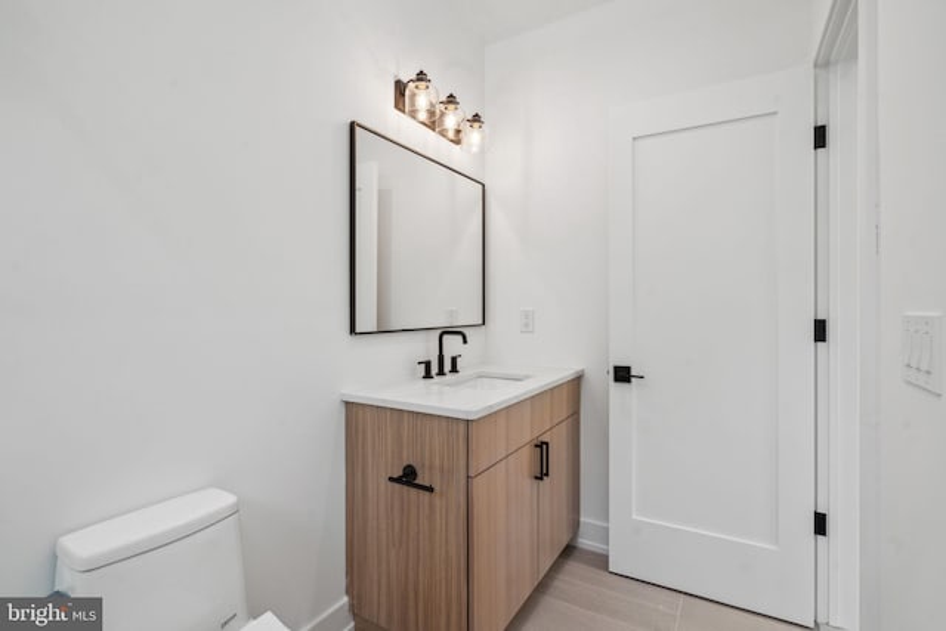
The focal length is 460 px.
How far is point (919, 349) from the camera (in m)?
0.749
